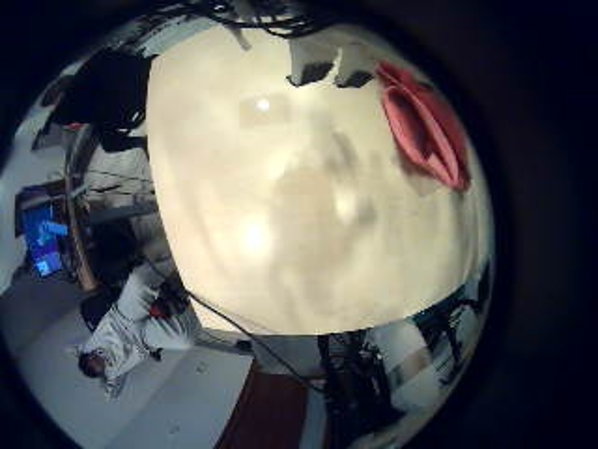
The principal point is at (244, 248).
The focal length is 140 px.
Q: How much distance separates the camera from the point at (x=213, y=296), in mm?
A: 252 millimeters.
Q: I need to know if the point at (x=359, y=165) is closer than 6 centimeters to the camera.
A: No.
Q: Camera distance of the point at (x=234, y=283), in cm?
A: 22.7 centimeters.
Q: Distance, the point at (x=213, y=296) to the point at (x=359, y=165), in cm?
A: 30.3 centimeters.
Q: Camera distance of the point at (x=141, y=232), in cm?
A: 145.0 centimeters.
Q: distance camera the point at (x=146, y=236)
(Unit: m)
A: 1.430 meters.
